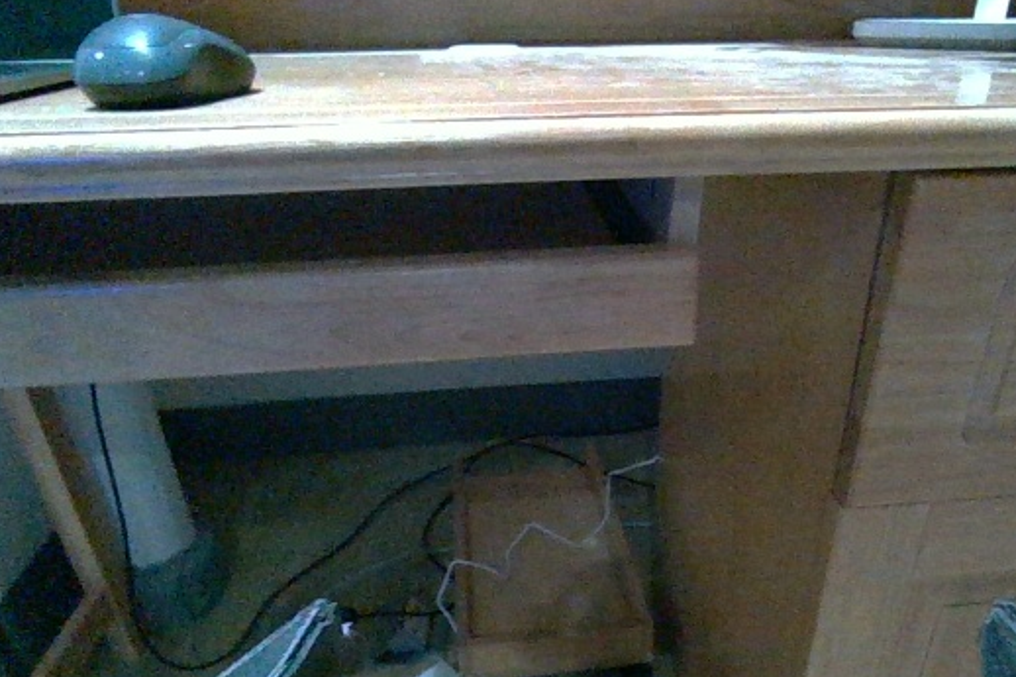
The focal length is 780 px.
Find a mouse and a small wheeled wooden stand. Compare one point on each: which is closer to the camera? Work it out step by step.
Mouse: pixel (165, 61), depth ≈ 37.7 cm
Small wheeled wooden stand: pixel (546, 587), depth ≈ 109.0 cm
Depths: 37.7 < 109.0
Closer: mouse
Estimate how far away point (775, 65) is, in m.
0.54
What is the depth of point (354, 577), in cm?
126.6
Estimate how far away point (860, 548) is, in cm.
49.6
